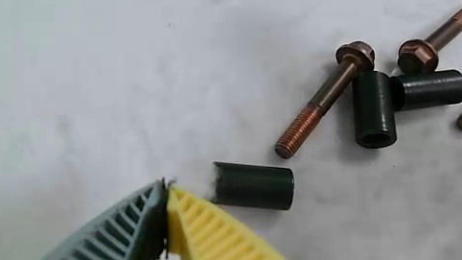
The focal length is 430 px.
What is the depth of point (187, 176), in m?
0.193
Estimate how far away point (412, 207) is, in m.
0.190
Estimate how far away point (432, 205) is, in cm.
19.1
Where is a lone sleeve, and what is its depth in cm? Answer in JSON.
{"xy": [254, 186], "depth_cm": 17.7}
